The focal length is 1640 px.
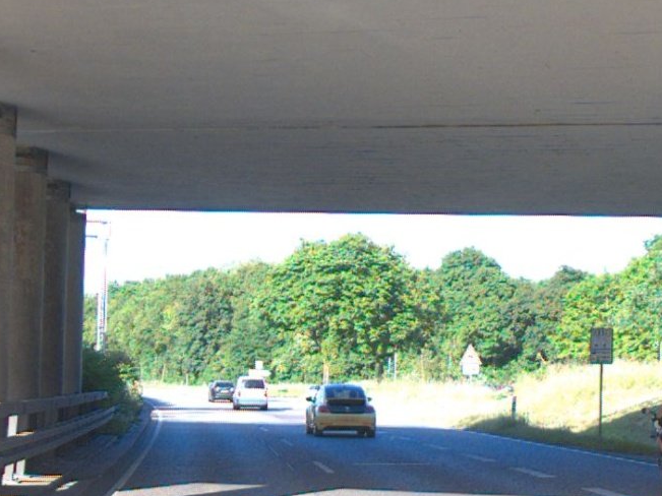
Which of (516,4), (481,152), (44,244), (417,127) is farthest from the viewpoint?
(44,244)

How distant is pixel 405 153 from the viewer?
28.6 meters

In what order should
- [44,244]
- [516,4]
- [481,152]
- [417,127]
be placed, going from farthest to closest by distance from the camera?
[44,244]
[481,152]
[417,127]
[516,4]

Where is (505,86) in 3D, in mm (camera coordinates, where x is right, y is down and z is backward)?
(2267, -1996, -21698)

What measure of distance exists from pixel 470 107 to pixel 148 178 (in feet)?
38.4

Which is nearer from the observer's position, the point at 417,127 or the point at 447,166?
the point at 417,127

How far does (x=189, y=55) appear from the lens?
20453mm

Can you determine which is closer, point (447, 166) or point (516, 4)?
point (516, 4)

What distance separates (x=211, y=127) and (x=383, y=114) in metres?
3.38

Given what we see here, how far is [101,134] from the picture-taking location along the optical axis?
2786 cm

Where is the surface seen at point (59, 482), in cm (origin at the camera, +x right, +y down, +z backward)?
(-423, 348, -2529)

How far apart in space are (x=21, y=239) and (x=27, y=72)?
27.8 feet

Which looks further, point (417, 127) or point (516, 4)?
point (417, 127)

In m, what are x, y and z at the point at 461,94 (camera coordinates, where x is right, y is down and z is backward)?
(1.75, -1.97, -22.40)

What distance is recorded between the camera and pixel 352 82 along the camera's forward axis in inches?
864

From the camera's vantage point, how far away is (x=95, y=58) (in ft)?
68.5

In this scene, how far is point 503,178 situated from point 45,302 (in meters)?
8.90

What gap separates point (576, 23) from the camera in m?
17.8

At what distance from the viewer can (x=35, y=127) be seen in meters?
27.3

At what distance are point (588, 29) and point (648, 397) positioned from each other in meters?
39.2

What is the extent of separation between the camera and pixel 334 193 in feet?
115

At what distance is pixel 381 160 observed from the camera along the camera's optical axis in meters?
29.4

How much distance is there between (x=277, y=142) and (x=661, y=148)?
20.7 feet
